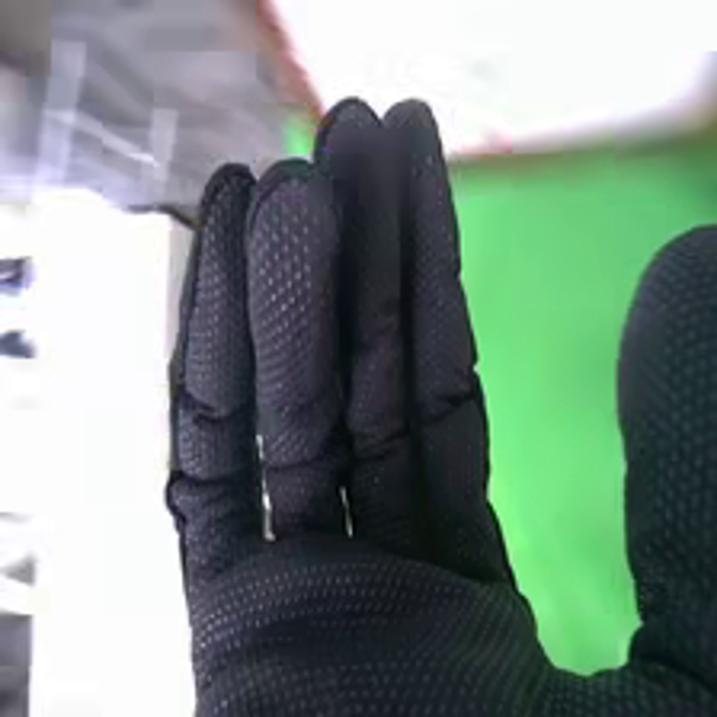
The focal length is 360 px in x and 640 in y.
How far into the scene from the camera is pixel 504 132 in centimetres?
31.4

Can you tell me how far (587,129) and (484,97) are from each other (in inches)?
3.69

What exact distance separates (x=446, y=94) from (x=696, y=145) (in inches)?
8.77

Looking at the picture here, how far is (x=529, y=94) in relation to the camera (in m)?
0.277

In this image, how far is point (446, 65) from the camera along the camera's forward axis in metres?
0.266

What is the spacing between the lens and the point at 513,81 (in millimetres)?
268

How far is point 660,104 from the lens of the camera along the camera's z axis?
0.276m

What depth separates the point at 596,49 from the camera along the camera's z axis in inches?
9.50

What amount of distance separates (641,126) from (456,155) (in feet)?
0.489

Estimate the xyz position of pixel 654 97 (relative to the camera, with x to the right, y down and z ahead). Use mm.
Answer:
(222, -110, 271)

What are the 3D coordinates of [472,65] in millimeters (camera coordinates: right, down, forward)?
(81, -119, 263)

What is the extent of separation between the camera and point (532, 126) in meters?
0.304

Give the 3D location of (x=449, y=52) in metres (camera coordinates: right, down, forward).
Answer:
(0.063, -0.122, 0.256)

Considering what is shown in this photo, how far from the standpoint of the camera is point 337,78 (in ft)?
0.952

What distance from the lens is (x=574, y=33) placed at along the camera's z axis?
0.233 m
